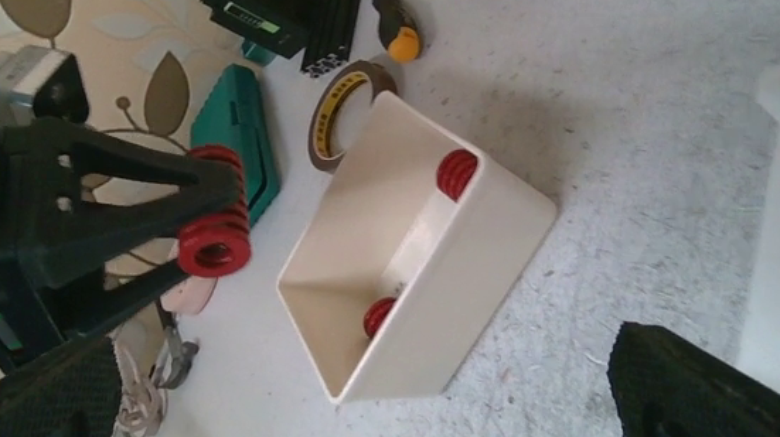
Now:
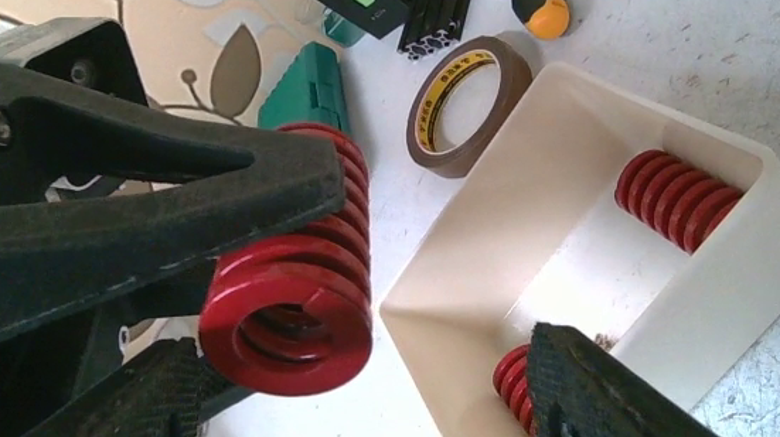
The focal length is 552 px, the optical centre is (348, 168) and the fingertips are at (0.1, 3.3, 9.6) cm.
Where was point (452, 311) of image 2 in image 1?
[335, 281]
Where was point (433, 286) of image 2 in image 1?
[318, 263]
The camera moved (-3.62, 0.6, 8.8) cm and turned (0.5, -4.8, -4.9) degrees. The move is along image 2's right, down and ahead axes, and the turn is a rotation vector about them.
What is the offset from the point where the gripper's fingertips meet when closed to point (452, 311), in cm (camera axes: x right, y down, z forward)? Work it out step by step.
Match in image 1: (335, 281)
Lens distortion: small
Without the rotation = (335, 281) rotated by (-0.5, 4.8, 4.9) degrees = (371, 287)
Disparity in x = 371 - 452 = -81 px
Pixels from centre = 371 - 348 = 23 px
Depth = (focal length * move right - pixels from centre * move ahead) / disparity = (552 * (-3.62) - 23 * 8.8) / (-81) = (-1998.24 - 202.4) / (-81) = -2200.64 / (-81) = 27.2 cm
Right of the camera = (x - centre x) * depth / focal length = (452 - 348) * 27.2 / 552 = 5.1 cm
Down from the camera = (y - centre y) * depth / focal length = (311 - 168) * 27.2 / 552 = 7.0 cm
Offset = (right, down, depth) - fingertips = (5.1, 7.0, 27.2) - (0.1, 3.3, 9.6) = (5.0, 3.7, 17.6) cm
If I closed now, would that point be between the fingertips? no
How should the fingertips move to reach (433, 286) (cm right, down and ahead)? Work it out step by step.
Match in image 1: (318, 263)
Lens distortion: small
Without the rotation = (318, 263) rotated by (-0.5, 4.8, 4.9) degrees = (356, 267)
Disparity in x = 356 - 433 = -77 px
Pixels from centre = 356 - 348 = 8 px
Depth = (focal length * move right - pixels from centre * move ahead) / disparity = (552 * (-3.62) - 8 * 8.8) / (-77) = (-1998.24 - 70.4) / (-77) = -2068.64 / (-77) = 26.9 cm
Right of the camera = (x - centre x) * depth / focal length = (433 - 348) * 26.9 / 552 = 4.1 cm
Down from the camera = (y - centre y) * depth / focal length = (286 - 168) * 26.9 / 552 = 5.8 cm
Offset = (right, down, depth) - fingertips = (4.1, 5.8, 26.9) - (0.1, 3.3, 9.6) = (4.0, 2.5, 17.3) cm
If I closed now, would that point be between the fingertips? no
